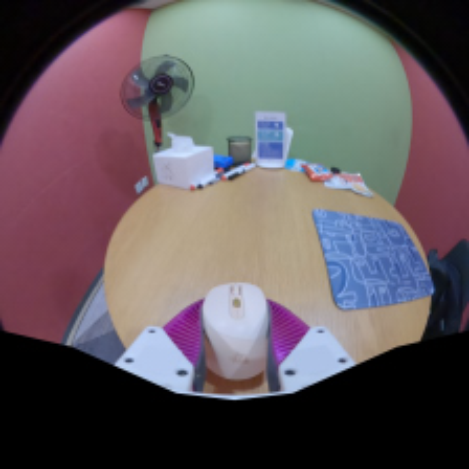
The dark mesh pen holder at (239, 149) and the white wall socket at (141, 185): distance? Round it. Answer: ~121 centimetres.
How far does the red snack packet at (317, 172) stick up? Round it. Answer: ~3 centimetres.
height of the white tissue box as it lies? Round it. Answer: ~9 centimetres.
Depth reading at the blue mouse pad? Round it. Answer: ~26 centimetres.
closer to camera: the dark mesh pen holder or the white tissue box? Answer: The white tissue box.
